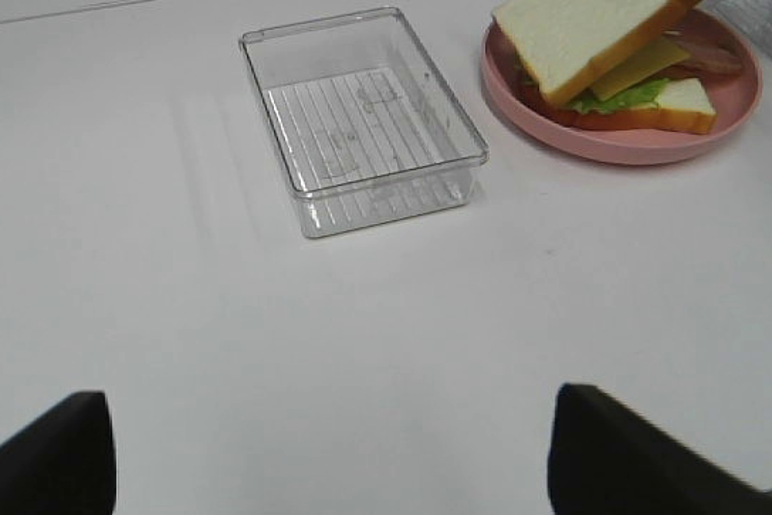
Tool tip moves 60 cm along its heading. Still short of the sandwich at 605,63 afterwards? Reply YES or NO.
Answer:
NO
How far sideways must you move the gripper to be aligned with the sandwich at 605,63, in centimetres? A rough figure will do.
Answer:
right 19 cm
